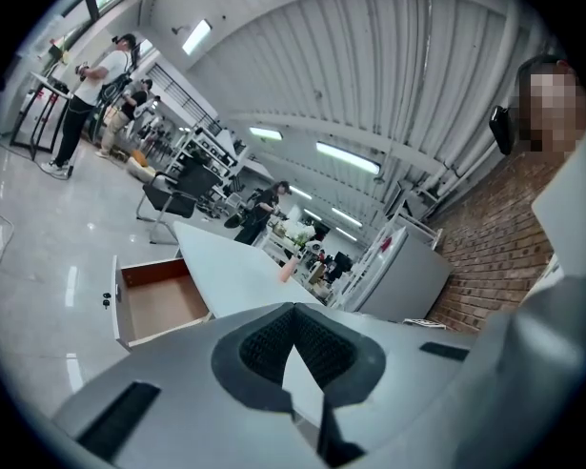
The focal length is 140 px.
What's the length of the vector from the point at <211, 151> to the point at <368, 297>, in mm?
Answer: 5101
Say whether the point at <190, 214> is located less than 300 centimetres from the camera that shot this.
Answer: yes
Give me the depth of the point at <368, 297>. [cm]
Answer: 99.9
